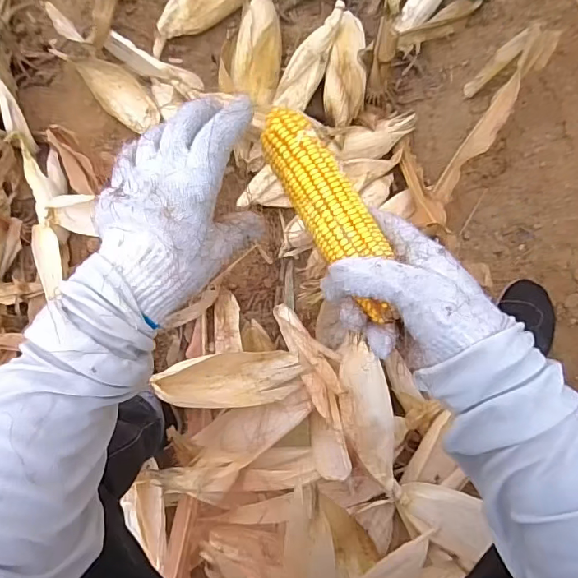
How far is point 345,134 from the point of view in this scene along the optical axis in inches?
32.50

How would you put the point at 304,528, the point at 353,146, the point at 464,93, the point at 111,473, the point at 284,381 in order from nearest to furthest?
the point at 111,473 < the point at 304,528 < the point at 284,381 < the point at 353,146 < the point at 464,93

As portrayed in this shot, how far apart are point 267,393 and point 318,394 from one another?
86 mm

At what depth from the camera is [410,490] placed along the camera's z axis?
0.662 m

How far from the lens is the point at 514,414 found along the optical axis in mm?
309

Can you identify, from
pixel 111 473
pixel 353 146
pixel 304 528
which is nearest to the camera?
pixel 111 473

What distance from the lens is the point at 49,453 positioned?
0.889 ft

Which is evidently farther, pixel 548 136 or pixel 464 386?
pixel 548 136

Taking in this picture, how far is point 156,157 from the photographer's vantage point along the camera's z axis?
33.7 centimetres

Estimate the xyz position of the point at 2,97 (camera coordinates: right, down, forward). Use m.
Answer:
(-0.517, -0.339, 0.833)

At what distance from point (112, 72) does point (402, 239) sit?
2.452 ft

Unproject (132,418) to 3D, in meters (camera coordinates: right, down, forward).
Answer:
(-0.216, 0.181, 0.614)

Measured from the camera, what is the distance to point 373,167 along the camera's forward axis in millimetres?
842

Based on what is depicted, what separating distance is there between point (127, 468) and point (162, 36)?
0.769 m

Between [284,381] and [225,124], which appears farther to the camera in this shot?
[284,381]

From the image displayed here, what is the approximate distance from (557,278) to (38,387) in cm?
81.2

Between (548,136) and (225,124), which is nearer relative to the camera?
(225,124)

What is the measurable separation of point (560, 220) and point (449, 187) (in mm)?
201

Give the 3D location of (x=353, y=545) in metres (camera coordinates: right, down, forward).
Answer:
(0.090, 0.368, 0.645)

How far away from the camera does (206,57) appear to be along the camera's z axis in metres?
0.944

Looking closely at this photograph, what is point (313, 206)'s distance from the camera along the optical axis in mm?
377

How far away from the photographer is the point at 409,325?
335mm

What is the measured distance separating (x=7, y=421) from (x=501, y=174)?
34.53 inches
